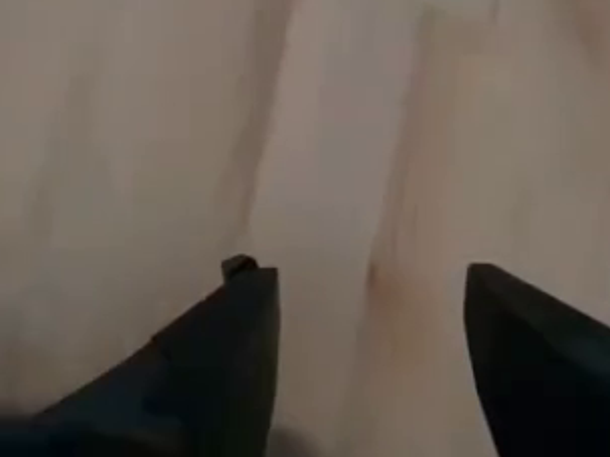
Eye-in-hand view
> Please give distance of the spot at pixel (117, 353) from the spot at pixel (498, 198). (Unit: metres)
0.147 metres.
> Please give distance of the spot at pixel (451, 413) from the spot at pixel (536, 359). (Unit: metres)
0.164 metres.
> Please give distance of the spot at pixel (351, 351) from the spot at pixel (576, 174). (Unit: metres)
0.108 metres.
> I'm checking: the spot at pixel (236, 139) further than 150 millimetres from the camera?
Yes.
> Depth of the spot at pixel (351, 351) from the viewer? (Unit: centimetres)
23.4 centimetres.
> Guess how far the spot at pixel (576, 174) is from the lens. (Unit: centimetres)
24.3 centimetres.
